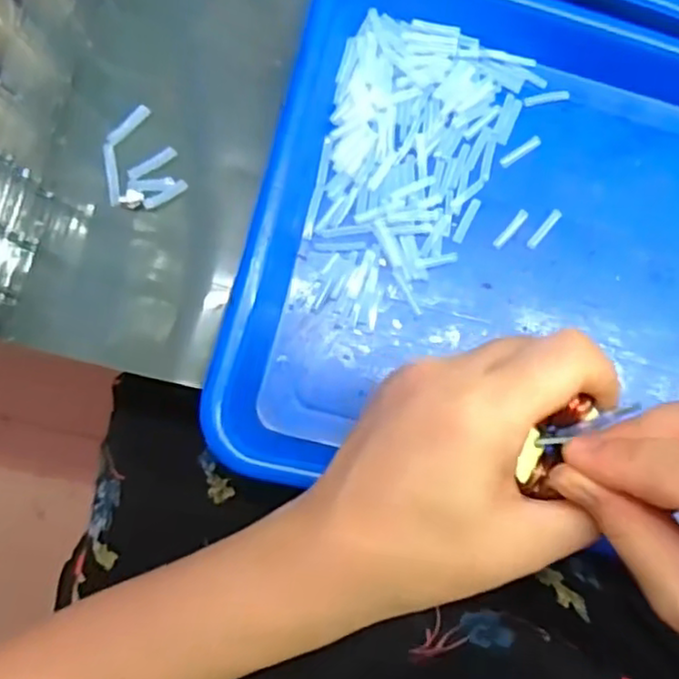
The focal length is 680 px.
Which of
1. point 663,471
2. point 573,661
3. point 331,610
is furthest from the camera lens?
point 573,661

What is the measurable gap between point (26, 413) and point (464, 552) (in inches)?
40.85

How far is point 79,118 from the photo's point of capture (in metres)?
0.347

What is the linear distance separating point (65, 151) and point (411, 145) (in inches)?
6.33

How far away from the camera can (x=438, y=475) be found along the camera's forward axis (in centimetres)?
21.2

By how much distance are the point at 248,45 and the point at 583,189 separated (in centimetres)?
18.0

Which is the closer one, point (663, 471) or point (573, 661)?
point (663, 471)

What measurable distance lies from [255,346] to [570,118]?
0.635 ft

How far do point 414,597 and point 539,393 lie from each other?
0.080 meters

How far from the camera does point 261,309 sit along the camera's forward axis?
31.6cm

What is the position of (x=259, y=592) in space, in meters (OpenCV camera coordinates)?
(-0.026, 0.088, 0.240)

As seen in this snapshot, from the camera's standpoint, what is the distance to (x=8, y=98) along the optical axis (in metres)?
0.306

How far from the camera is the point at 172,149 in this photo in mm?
338

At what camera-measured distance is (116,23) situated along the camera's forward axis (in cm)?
35.0

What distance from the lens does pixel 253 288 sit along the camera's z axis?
0.309 meters

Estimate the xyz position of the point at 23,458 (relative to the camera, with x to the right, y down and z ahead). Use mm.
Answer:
(-472, 184, 1128)

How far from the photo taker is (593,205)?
1.087 feet

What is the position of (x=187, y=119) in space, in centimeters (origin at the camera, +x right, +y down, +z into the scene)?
(-6.9, -10.5, 34.3)

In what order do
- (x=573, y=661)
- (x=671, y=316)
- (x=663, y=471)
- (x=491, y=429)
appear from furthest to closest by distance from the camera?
(x=671, y=316), (x=573, y=661), (x=491, y=429), (x=663, y=471)

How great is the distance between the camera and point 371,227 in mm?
328

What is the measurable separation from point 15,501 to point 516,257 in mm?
1023

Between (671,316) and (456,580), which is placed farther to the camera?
(671,316)

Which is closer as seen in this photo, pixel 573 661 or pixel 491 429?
pixel 491 429
